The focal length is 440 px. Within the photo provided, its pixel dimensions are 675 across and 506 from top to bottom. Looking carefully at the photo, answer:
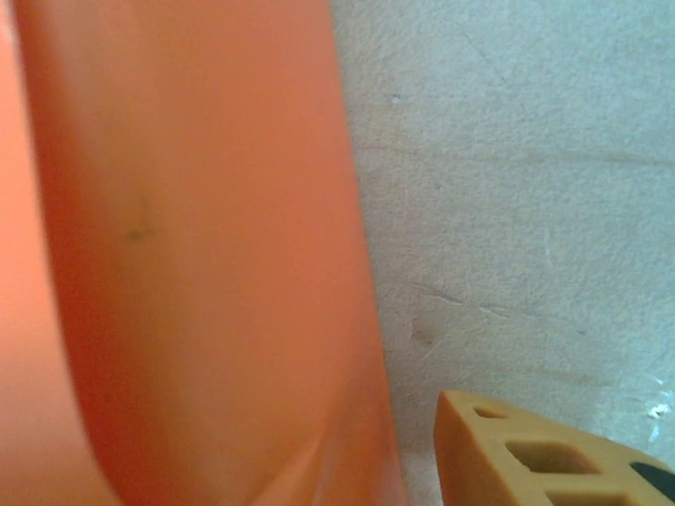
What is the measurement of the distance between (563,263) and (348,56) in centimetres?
6.1

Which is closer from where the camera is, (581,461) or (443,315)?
(581,461)

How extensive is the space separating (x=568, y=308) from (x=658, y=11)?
0.055 metres

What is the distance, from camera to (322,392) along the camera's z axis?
0.073 meters

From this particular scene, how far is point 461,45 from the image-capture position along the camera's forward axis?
3.35 inches

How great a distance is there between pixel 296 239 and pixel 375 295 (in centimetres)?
3.3

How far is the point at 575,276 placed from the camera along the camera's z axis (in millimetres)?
86

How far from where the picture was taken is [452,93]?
0.087 meters

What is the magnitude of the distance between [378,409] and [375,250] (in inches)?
1.38

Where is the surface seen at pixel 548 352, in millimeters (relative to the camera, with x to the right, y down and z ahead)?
(44, 21, 91)

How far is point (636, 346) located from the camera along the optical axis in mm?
85

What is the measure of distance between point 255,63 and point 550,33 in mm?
54

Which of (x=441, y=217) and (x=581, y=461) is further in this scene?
(x=441, y=217)

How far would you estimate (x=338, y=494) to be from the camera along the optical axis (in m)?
0.073

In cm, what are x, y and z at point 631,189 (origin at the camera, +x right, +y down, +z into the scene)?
(5.4, -1.2, 8.1)

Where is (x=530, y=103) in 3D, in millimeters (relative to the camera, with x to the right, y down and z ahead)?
(37, -29, 83)

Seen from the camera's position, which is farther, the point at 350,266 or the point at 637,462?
the point at 350,266

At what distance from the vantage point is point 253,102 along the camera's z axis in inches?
2.64

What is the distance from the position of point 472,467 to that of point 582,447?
0.017m

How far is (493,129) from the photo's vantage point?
0.283 ft

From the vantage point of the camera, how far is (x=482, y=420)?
0.253ft
